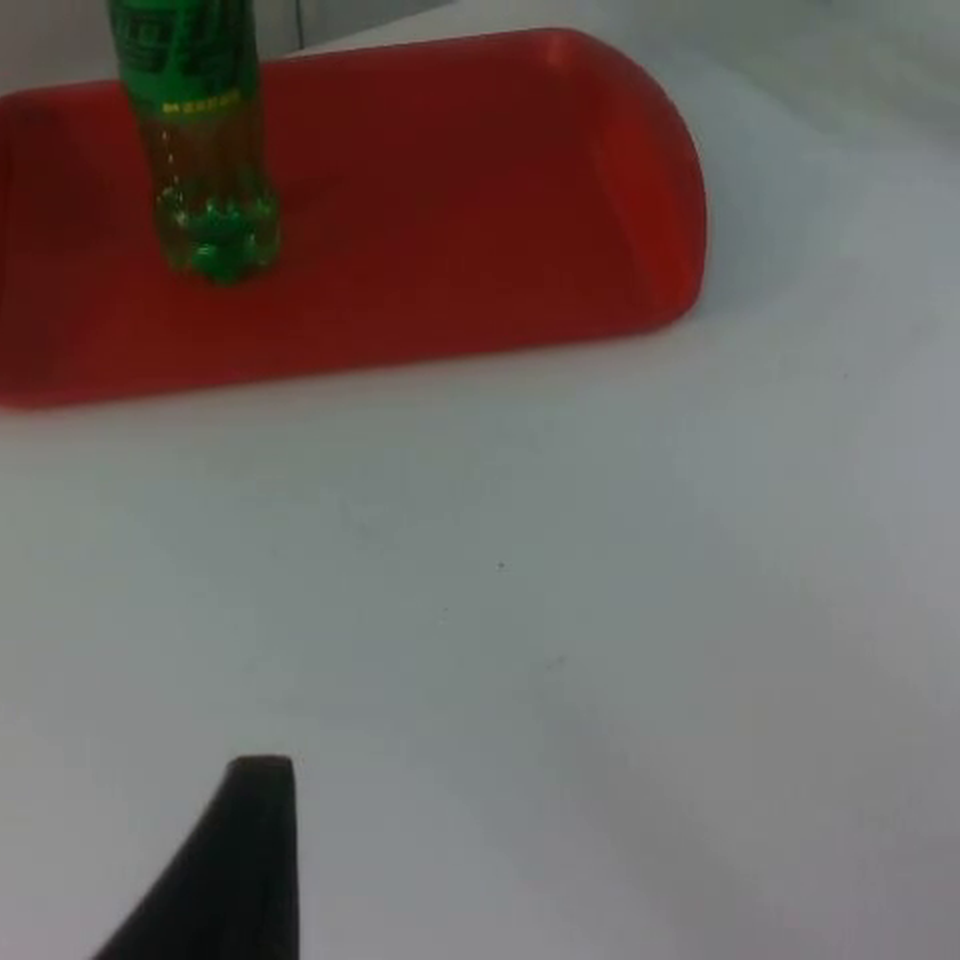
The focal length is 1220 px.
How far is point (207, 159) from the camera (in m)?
0.56
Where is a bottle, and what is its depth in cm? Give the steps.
Pixel: (189, 51)
Opposite edges: (144, 145), (263, 129)
Size in pixels = √((263 - 144)² + (145 - 129)²) = 120 px
Actual size ≈ 5.5 cm
Depth = focal length × actual size / size in pixels = 1220 × 5.5 / 120 = 55.9 cm
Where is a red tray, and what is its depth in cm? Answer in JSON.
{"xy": [491, 191], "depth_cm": 64.8}
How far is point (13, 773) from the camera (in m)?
0.45
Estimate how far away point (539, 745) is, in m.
0.44
